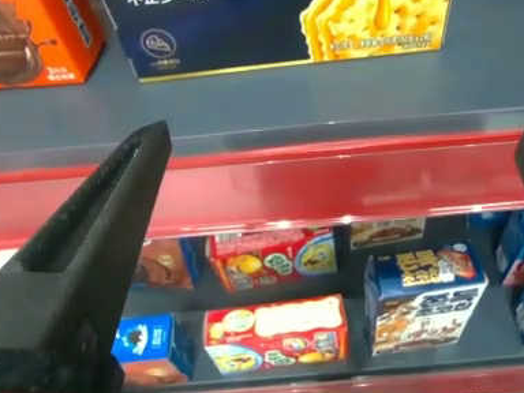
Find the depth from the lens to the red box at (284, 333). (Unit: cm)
Its depth is about 44.4 centimetres.
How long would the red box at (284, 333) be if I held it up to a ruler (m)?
I'd put the red box at (284, 333) at 0.142 metres.
